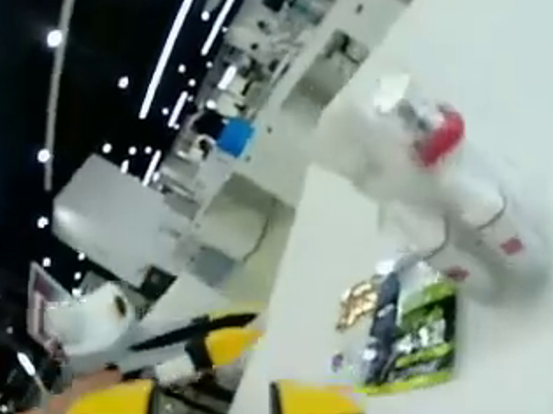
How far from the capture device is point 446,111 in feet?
0.681

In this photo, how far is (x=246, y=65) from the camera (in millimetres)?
5781

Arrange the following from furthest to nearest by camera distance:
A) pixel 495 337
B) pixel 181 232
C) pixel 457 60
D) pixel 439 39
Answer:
pixel 181 232, pixel 439 39, pixel 457 60, pixel 495 337

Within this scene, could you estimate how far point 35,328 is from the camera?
0.707 meters

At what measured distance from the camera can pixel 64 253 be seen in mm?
4699

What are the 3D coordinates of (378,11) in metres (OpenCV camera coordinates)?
(0.661, -1.177, 1.954)

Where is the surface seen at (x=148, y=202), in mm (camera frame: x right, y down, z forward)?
(-1693, -65, 4670)

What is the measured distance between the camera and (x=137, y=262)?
14.391 feet

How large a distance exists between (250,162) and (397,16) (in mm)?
1649

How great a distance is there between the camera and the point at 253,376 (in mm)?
551

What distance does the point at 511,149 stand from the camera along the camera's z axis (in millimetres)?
309

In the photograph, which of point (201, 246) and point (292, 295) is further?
point (201, 246)

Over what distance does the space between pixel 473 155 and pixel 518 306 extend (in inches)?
4.80

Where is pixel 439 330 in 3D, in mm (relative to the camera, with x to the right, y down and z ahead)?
(143, 102, 279)

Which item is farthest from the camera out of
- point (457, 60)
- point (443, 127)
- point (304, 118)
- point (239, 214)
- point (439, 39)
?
point (239, 214)

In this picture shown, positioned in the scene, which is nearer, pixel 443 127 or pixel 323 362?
pixel 443 127

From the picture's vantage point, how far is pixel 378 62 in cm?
88.0

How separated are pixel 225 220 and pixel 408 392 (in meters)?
3.582

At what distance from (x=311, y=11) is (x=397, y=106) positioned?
543.0cm

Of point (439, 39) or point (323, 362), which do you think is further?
point (439, 39)

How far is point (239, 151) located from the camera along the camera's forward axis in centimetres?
317.1

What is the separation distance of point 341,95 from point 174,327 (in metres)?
0.900

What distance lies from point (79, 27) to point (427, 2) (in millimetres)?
3425
